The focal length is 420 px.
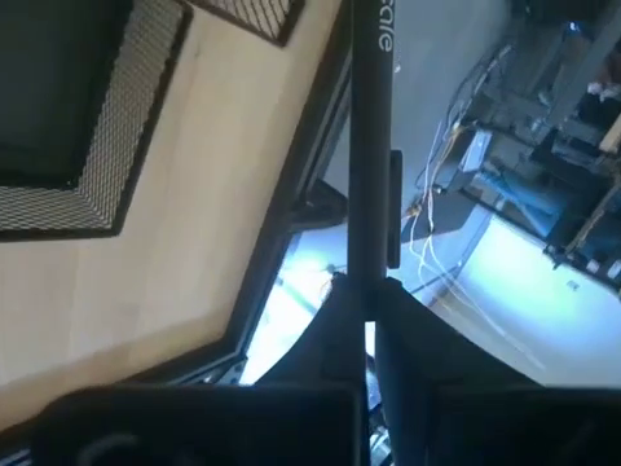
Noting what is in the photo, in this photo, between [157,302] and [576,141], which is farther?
[576,141]

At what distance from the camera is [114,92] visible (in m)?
0.182

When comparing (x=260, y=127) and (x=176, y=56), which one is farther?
(x=260, y=127)

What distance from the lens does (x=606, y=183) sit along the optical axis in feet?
8.422

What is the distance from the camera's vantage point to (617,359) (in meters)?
3.697

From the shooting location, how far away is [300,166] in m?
0.318

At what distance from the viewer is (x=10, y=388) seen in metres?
0.256

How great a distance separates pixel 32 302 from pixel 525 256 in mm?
4201

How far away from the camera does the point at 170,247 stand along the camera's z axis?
28.7 centimetres

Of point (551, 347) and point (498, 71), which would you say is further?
point (551, 347)

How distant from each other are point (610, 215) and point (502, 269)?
5.010ft

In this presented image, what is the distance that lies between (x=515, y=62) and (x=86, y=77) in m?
3.023

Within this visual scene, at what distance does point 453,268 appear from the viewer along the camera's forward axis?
422.1cm

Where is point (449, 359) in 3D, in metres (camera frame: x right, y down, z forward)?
(0.022, 0.020, 0.066)

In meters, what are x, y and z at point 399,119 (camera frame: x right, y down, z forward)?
(0.459, -0.584, 2.148)

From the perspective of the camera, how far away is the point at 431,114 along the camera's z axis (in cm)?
236.1

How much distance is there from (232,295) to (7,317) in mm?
175
